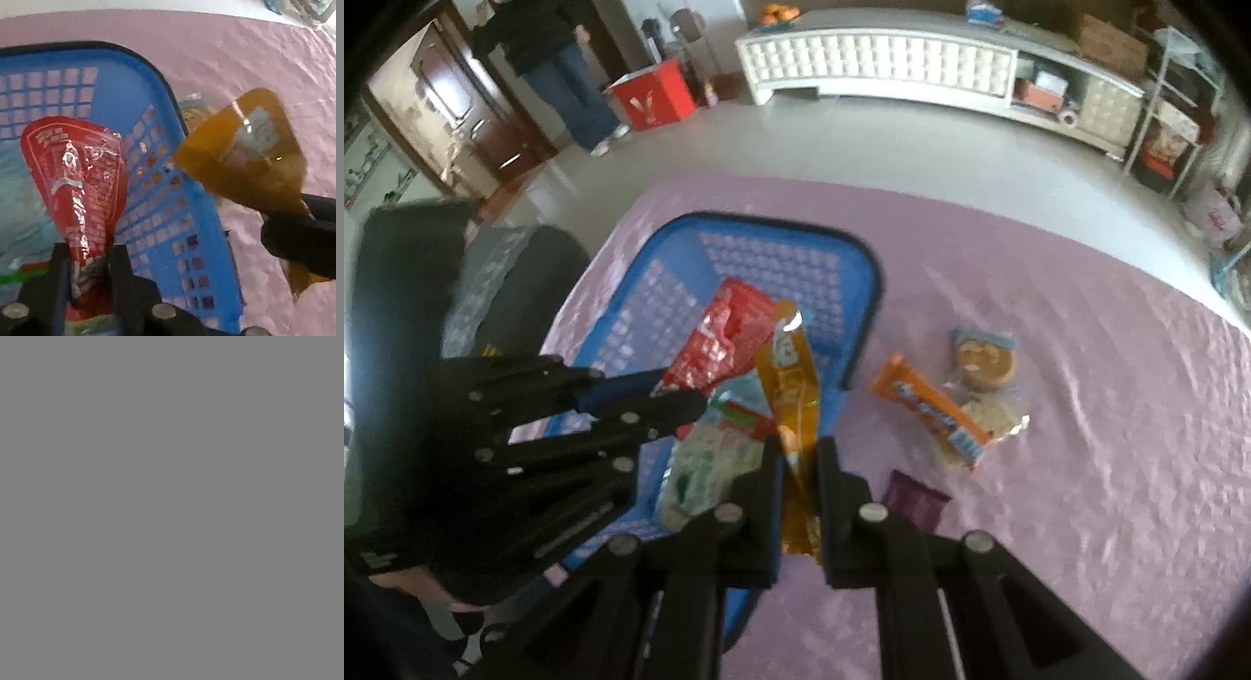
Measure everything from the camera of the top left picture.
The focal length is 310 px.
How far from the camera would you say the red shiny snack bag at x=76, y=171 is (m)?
Approximately 0.114 m.
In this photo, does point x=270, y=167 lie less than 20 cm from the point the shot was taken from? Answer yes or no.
Yes.
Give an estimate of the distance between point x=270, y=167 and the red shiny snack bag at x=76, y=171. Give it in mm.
Approximately 72 mm.
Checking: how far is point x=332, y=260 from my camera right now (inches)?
Approximately 3.6 in.
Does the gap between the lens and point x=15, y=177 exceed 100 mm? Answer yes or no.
Yes.
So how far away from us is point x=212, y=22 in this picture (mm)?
Approximately 434 mm.
